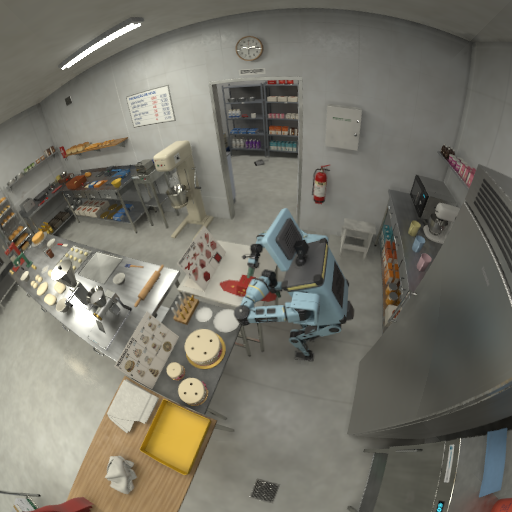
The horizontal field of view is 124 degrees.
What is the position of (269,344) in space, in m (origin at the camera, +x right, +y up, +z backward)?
(0.134, -0.880, -2.242)

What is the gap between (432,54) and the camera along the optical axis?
1231 millimetres

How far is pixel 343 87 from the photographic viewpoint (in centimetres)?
188.4

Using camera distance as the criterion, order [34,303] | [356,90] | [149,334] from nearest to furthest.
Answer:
[149,334] → [356,90] → [34,303]

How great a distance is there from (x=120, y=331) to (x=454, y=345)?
1.889 meters

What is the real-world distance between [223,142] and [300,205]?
1.348 meters

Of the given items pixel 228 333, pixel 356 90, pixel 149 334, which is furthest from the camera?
pixel 356 90

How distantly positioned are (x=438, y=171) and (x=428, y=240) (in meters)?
1.017

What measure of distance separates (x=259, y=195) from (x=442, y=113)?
3207 mm

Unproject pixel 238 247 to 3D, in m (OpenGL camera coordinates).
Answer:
(-0.149, 0.072, -2.009)

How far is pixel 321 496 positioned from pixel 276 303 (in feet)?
6.429

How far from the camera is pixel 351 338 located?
219.0 cm

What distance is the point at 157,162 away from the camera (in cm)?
257.4

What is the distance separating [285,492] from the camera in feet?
4.010

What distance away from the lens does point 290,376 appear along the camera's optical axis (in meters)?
1.990

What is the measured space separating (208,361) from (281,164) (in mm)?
4714

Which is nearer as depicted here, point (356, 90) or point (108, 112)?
point (356, 90)

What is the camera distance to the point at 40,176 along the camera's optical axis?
3534 mm

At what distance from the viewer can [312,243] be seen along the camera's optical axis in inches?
56.70

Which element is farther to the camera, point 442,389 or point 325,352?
point 325,352

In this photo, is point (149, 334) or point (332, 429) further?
point (332, 429)

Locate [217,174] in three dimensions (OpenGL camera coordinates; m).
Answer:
(-0.545, 1.154, -3.190)

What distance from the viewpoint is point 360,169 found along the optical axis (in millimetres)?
2483
